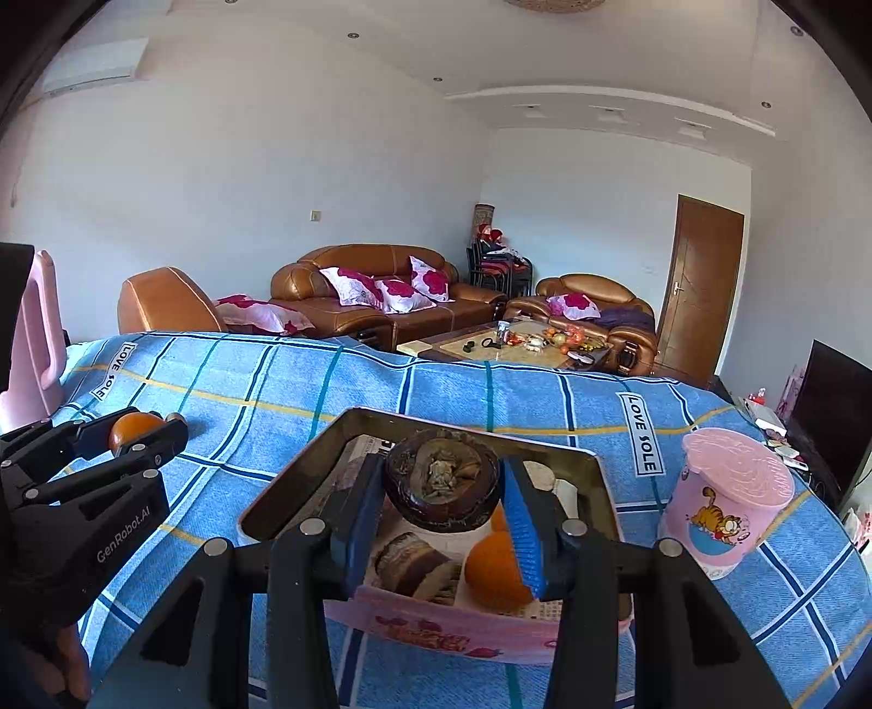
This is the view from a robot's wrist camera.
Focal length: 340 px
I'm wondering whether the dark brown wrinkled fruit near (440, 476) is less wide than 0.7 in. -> No.
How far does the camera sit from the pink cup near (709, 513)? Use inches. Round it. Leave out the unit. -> 6
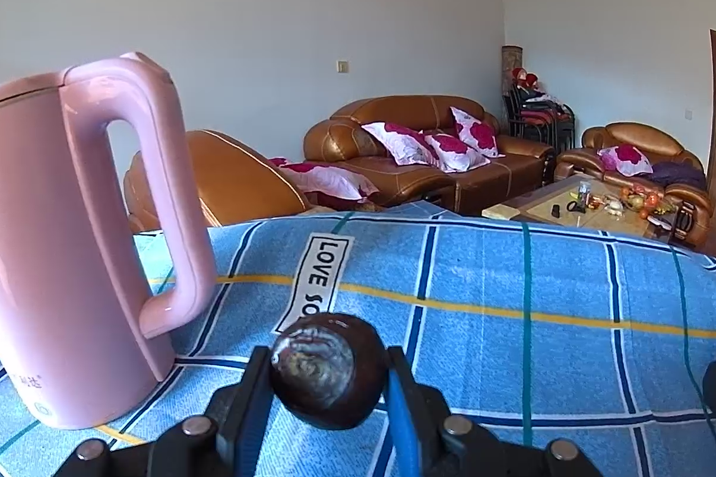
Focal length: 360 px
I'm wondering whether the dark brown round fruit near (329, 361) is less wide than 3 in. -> Yes.
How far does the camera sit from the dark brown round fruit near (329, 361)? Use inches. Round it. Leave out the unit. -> 4
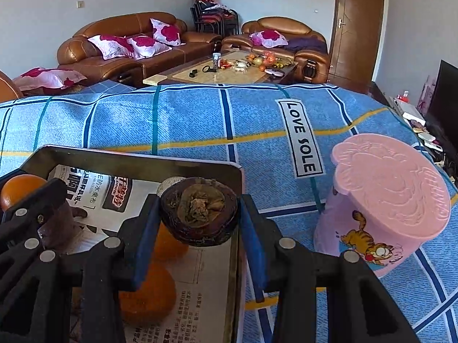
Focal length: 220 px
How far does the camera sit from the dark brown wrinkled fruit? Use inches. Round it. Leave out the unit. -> 4
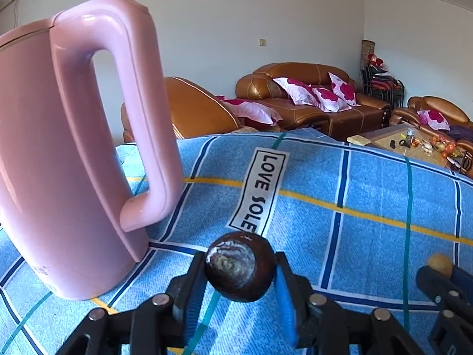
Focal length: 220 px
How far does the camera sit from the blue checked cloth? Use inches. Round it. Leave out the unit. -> 7
